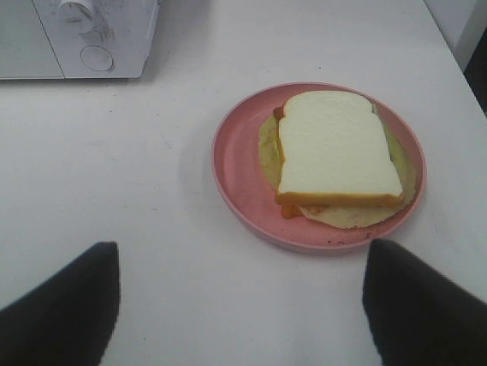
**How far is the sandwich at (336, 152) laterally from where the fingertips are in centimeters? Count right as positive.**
9.3

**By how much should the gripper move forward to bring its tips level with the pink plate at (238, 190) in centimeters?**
28.9

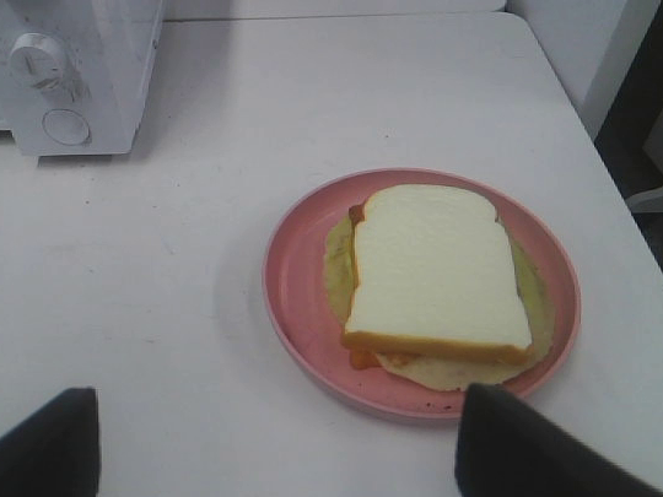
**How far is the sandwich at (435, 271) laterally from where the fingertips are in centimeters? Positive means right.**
10.3

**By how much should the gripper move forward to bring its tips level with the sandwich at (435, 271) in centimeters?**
25.6

